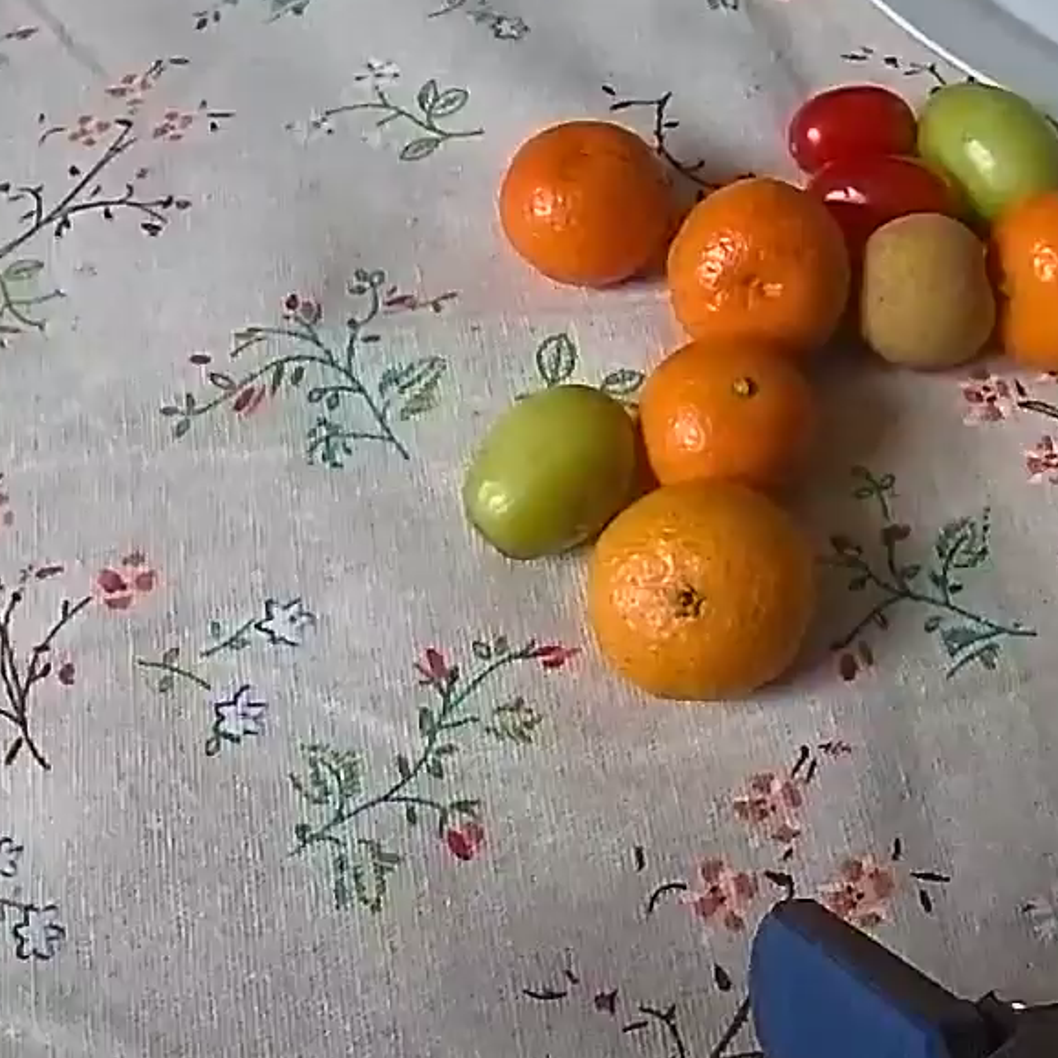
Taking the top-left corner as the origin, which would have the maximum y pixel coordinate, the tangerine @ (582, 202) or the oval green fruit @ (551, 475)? The oval green fruit.
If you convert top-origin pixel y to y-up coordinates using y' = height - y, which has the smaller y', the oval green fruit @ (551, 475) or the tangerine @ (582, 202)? The oval green fruit.
